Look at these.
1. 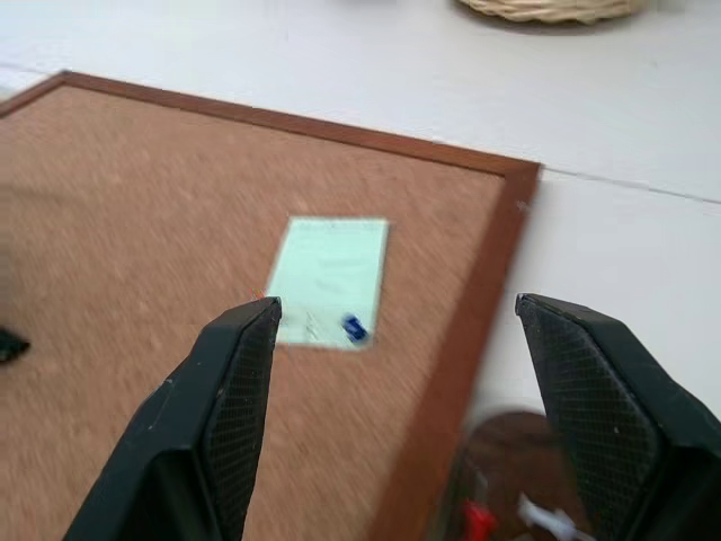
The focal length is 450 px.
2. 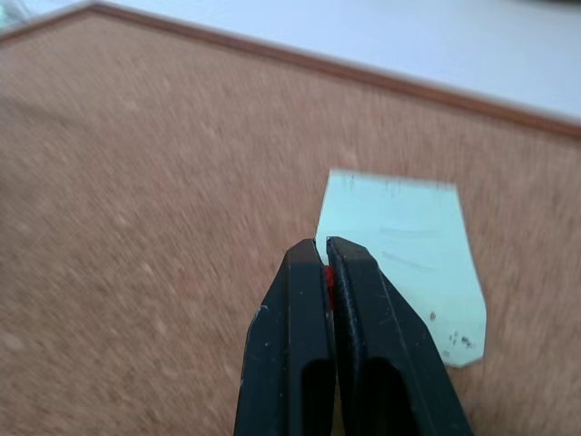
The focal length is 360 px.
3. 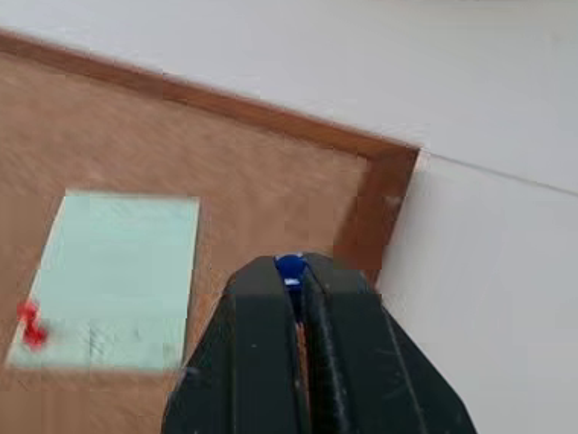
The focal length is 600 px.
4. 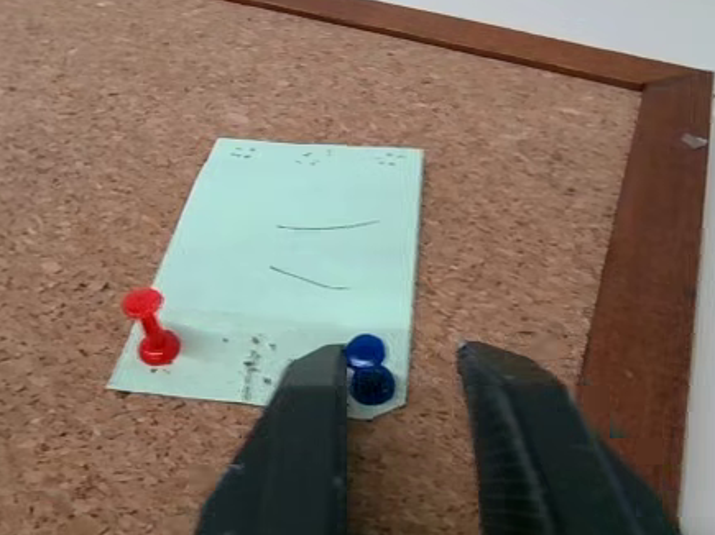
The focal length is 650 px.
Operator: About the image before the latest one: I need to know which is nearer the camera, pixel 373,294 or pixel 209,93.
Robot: pixel 373,294
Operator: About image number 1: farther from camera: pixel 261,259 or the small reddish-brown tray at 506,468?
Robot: pixel 261,259
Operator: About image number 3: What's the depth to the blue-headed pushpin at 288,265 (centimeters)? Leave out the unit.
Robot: 9.2
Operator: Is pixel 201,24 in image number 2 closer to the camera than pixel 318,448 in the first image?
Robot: No
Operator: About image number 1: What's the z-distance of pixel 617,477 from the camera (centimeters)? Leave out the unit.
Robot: 6.7
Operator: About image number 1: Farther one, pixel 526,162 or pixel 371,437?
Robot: pixel 526,162
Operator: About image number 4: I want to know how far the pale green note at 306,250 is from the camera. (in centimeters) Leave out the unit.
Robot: 13.3
